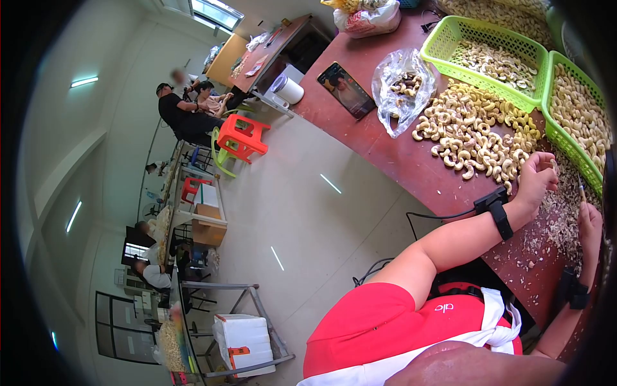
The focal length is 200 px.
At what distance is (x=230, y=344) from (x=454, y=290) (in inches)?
51.93

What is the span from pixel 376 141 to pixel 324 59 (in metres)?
0.536

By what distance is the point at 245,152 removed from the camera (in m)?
2.036

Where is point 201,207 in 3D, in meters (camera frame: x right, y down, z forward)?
(-1.506, 0.182, 2.244)

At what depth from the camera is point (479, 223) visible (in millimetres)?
224

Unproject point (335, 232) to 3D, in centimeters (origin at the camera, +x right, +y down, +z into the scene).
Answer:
(10.5, 23.0, 115.6)

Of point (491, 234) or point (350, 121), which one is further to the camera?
point (350, 121)

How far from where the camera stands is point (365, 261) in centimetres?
97.7

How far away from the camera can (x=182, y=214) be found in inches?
69.14

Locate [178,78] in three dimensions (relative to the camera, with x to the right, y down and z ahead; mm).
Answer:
(-2153, -1778, 2085)

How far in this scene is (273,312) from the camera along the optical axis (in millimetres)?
1303

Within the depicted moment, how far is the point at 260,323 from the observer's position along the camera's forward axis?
3.714ft

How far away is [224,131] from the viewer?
178.7 cm

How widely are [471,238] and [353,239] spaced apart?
85.6 centimetres

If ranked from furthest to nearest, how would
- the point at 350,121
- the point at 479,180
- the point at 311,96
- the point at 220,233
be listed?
the point at 220,233 > the point at 311,96 > the point at 350,121 > the point at 479,180

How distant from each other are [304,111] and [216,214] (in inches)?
82.81

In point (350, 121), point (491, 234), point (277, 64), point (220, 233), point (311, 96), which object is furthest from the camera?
point (220, 233)

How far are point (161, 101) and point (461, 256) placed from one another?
2.803m

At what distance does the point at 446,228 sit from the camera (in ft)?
0.893

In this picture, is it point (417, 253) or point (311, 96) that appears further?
point (311, 96)

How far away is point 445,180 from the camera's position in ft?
1.102

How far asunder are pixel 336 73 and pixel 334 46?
0.468 m
